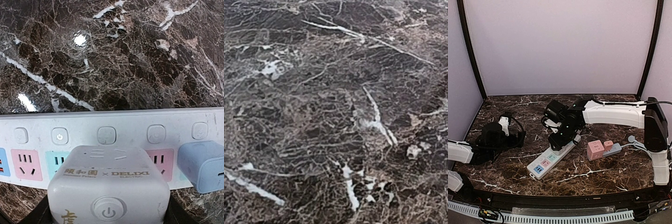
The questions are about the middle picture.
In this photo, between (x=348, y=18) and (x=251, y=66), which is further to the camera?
(x=348, y=18)

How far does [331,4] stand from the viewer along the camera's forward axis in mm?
391

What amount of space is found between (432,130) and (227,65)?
0.215 meters

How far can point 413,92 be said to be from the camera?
31.1 cm

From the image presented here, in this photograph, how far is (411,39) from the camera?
0.372 metres

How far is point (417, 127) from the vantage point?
0.282m

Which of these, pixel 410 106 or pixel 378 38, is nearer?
pixel 410 106

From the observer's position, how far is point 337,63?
1.043 feet

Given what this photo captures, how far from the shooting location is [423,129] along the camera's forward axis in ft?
0.926

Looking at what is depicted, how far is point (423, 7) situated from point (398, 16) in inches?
2.58

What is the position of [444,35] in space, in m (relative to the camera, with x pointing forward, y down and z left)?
(0.392, -0.102, -0.154)

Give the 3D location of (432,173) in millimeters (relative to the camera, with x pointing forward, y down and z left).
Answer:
(253, 54, -86)

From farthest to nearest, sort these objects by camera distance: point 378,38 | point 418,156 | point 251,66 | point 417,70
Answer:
point 378,38 → point 417,70 → point 251,66 → point 418,156

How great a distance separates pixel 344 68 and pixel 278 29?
94mm

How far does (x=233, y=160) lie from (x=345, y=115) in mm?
108

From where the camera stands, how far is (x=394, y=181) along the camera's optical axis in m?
0.242

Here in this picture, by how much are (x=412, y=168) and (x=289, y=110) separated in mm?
121

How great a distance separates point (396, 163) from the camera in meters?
0.254

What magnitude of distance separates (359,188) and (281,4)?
263 mm

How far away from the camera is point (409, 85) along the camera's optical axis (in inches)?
12.49

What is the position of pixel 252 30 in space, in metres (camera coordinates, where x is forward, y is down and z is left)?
(0.329, -0.095, 0.097)

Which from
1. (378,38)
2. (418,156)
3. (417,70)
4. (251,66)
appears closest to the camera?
(418,156)
